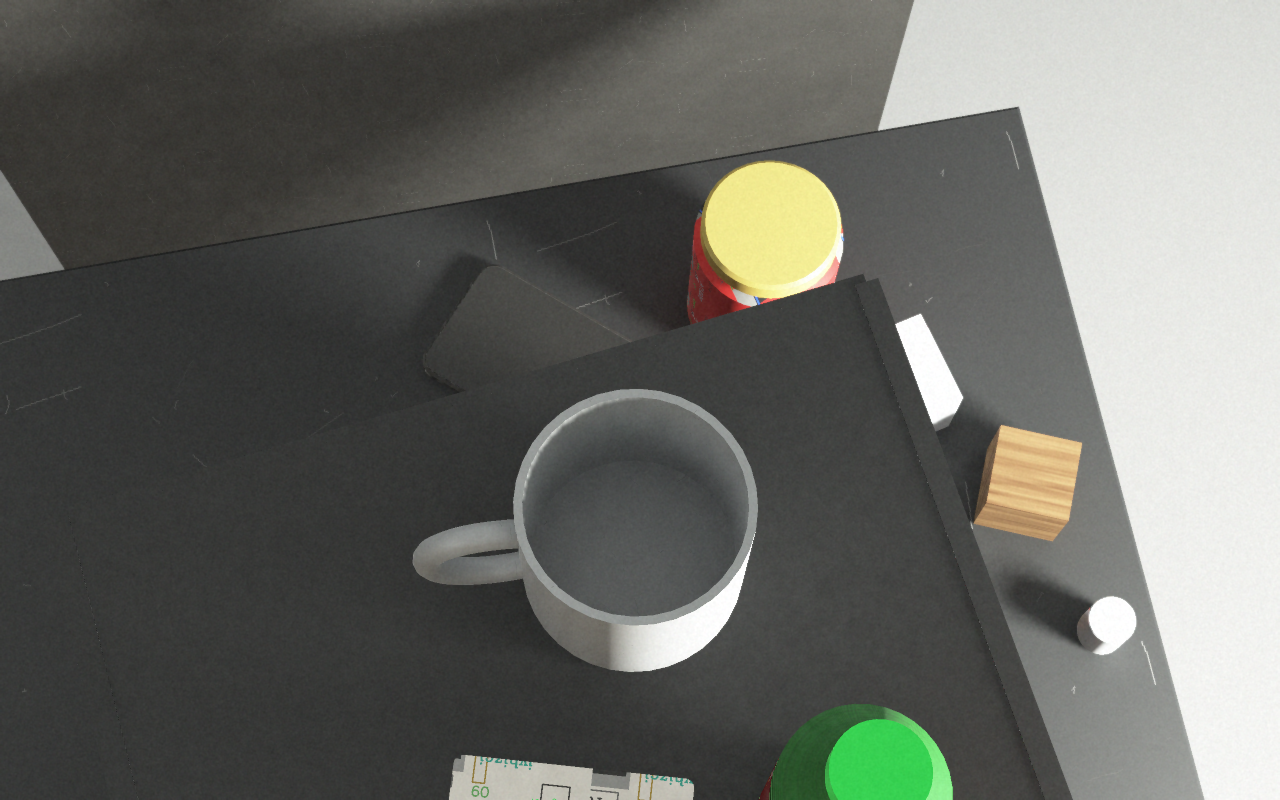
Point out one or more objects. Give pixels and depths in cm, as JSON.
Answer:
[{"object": "mug", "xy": [619, 530], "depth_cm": 80.6}, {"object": "cylinder", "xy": [1106, 625], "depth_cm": 110.6}]

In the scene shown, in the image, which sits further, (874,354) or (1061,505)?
(1061,505)

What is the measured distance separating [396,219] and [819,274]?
10.17 inches

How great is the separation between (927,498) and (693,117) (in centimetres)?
81.4

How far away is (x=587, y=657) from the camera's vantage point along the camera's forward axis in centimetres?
78.6

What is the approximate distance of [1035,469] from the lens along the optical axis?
1117 millimetres

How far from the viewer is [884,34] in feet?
4.990

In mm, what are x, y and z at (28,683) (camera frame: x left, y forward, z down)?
(311, 1118, 144)

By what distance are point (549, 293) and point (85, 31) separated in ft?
1.149

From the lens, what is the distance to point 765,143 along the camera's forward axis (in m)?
1.660

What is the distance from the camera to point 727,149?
5.435 feet

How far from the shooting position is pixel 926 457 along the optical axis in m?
0.820

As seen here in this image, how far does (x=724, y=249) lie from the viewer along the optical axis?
106.8 centimetres

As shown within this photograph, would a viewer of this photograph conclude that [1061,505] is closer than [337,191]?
Yes

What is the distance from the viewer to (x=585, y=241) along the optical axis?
1196mm

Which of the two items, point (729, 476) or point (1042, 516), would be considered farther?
point (1042, 516)

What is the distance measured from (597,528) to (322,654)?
4.31 inches

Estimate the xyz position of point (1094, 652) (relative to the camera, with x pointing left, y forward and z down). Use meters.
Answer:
(-0.233, 1.129, 0.130)
